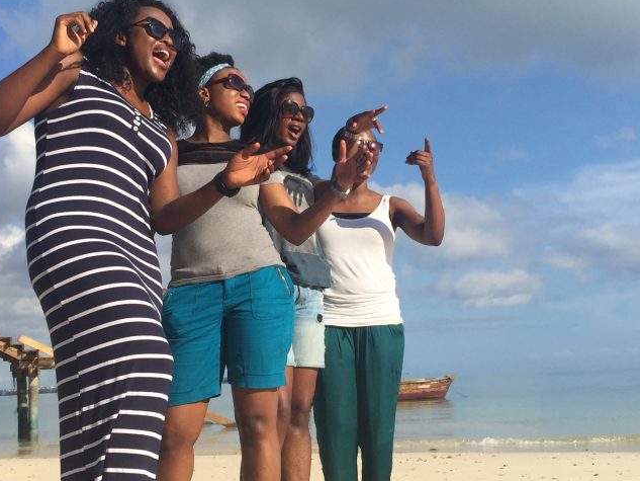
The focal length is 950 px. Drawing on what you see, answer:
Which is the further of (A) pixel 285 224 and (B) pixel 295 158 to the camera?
(B) pixel 295 158

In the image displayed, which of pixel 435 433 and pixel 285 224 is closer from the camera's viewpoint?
pixel 285 224

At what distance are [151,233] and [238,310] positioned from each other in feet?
1.93

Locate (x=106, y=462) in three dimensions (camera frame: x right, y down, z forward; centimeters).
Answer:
(-62, 64, 275)

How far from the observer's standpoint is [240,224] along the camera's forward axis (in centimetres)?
369

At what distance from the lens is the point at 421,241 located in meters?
4.85

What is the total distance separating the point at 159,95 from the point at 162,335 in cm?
119

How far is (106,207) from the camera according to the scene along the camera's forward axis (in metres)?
2.91

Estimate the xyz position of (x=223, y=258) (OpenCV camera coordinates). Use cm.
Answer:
(-37, 7, 361)

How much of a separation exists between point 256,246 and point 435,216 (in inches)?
54.4

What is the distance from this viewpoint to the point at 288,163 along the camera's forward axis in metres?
4.47

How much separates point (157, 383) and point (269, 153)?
878 mm

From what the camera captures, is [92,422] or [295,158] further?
[295,158]

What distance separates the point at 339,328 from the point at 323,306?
16 cm

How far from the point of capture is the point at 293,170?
14.6ft

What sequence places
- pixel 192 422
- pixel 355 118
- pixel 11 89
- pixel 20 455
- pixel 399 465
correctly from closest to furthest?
pixel 11 89, pixel 192 422, pixel 355 118, pixel 399 465, pixel 20 455

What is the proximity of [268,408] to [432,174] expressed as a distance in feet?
5.57

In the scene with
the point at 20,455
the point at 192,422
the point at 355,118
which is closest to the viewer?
the point at 192,422

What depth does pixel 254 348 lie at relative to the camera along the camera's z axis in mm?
3599

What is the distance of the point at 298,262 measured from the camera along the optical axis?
4.26 metres

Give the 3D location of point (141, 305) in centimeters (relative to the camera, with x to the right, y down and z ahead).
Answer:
(-54, 19, 286)

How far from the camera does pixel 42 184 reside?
2882mm

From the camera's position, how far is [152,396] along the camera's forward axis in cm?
284
